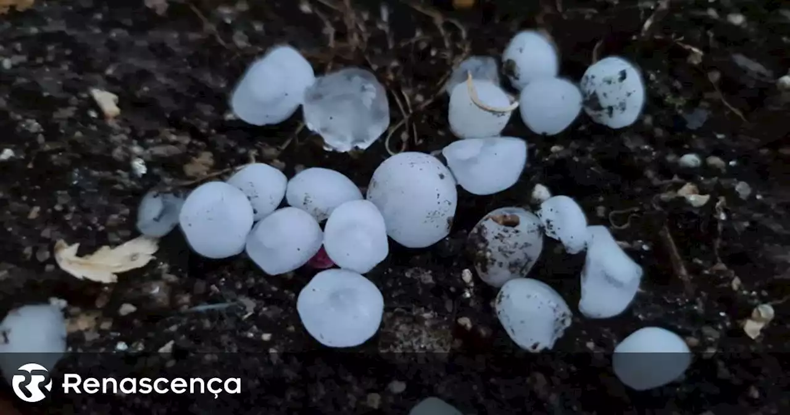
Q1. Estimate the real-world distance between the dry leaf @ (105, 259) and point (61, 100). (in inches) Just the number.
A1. 1.1

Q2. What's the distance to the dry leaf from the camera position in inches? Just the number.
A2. 7.0

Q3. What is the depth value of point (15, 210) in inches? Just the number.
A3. 7.0

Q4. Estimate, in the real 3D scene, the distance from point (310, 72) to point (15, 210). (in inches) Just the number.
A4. 2.1

